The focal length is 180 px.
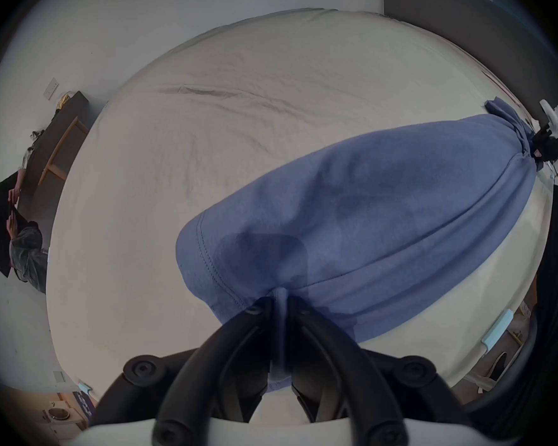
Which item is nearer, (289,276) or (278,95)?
(289,276)

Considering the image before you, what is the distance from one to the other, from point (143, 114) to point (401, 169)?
0.429 m

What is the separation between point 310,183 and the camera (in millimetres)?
117

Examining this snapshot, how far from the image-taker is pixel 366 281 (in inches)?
4.27

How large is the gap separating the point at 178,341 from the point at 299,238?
128 mm

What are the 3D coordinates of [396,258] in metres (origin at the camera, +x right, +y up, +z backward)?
(0.085, -0.026, -0.110)

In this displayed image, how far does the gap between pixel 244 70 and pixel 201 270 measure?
12.06 inches

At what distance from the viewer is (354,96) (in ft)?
0.526

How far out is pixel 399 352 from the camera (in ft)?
0.311

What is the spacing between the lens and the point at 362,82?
16.9 centimetres

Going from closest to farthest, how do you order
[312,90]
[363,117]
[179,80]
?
[363,117]
[312,90]
[179,80]

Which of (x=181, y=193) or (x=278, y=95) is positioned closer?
(x=181, y=193)

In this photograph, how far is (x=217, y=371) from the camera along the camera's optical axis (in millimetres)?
45

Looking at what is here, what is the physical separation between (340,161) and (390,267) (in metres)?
0.085

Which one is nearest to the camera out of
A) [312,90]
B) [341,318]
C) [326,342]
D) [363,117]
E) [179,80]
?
[326,342]

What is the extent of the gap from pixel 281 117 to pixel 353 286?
0.167 metres

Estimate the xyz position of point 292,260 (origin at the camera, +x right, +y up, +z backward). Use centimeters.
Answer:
(0.9, -2.4, -11.5)

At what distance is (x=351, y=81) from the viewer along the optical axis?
0.172 m

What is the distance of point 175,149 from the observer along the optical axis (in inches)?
6.99

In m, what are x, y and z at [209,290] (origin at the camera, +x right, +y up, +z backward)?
(-0.048, -0.047, -0.113)

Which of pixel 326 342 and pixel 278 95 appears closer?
pixel 326 342

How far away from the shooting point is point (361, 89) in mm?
164
